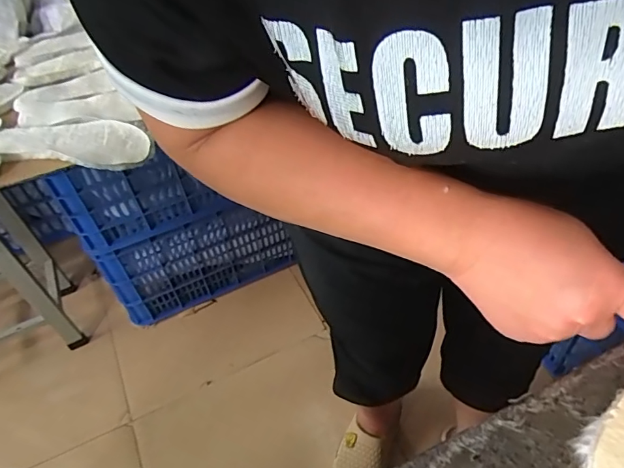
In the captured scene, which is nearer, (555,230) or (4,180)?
(555,230)

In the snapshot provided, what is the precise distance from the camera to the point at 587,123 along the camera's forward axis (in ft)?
0.755

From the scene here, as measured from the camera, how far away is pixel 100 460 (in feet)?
3.361

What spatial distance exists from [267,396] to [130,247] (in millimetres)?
467

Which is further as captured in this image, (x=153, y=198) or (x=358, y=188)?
(x=153, y=198)

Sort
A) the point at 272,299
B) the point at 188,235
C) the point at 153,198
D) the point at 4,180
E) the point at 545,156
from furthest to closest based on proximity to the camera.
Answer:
the point at 272,299 > the point at 188,235 > the point at 153,198 > the point at 4,180 > the point at 545,156

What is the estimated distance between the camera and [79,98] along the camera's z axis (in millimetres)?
866

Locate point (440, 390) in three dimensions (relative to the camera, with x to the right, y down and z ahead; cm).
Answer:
(27.4, 33.2, 101.9)

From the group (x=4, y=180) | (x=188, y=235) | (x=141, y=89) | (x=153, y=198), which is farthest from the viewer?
(x=188, y=235)

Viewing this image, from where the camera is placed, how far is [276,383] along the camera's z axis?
1.140 meters

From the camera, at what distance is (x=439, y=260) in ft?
0.975

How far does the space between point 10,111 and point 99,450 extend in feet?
2.358

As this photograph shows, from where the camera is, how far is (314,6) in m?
0.211

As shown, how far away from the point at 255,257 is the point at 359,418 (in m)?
0.512

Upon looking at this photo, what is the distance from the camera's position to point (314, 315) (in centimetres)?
123.3

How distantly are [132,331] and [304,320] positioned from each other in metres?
0.462

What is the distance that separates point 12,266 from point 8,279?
0.035 m

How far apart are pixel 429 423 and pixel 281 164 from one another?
2.831 ft

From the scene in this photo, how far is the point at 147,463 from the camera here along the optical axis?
99.9 centimetres

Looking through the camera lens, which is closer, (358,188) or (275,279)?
(358,188)

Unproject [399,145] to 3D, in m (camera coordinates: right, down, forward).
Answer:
(0.046, -0.047, 0.256)

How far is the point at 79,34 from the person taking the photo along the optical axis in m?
1.040

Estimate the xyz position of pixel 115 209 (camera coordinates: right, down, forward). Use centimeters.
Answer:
(-41.1, -5.0, 100.3)
